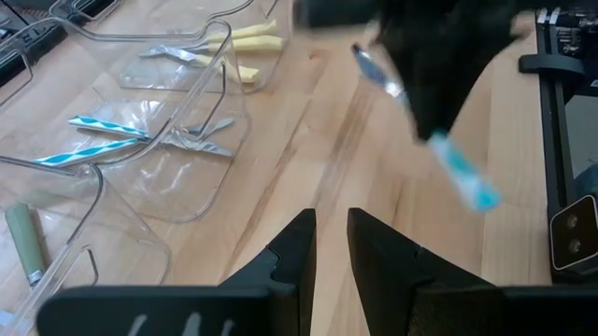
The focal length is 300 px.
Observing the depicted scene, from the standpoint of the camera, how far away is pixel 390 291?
6.7cm

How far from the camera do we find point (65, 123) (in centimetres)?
38.0

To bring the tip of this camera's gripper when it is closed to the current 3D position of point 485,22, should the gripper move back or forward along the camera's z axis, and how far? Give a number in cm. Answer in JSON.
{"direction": "forward", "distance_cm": 5.9}

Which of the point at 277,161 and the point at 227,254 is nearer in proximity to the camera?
the point at 227,254

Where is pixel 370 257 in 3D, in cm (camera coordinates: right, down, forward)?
(1.8, 2.2, 7.9)

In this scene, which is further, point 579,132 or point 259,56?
point 259,56

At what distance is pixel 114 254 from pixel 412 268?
0.274 meters

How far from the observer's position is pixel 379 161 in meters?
0.286

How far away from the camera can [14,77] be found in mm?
466

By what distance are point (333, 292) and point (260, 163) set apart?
14.1cm

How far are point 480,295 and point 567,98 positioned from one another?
384 millimetres

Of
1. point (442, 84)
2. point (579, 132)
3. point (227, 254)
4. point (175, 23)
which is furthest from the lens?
point (175, 23)

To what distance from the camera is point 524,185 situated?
0.252m

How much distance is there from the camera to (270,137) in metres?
0.321

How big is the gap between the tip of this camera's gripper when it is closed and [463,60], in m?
0.141

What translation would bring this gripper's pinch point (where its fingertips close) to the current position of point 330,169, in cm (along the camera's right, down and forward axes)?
(1.7, -2.1, 17.7)

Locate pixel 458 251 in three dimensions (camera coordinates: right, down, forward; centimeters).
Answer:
(11.8, 6.1, 22.6)

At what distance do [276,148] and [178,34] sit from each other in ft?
1.041

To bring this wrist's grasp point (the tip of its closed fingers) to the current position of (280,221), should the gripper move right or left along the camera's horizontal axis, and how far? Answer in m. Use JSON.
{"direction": "left", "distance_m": 0.028}

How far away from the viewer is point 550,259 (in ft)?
0.696

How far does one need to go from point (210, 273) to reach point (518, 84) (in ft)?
1.182

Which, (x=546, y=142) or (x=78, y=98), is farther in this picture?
(x=78, y=98)

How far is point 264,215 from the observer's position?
265 millimetres

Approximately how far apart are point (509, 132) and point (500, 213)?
9.4cm

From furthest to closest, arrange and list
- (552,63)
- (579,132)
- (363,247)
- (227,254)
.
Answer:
(552,63)
(579,132)
(227,254)
(363,247)

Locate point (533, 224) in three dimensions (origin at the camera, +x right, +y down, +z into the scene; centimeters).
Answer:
(17.9, 4.1, 23.2)

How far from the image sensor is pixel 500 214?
0.240m
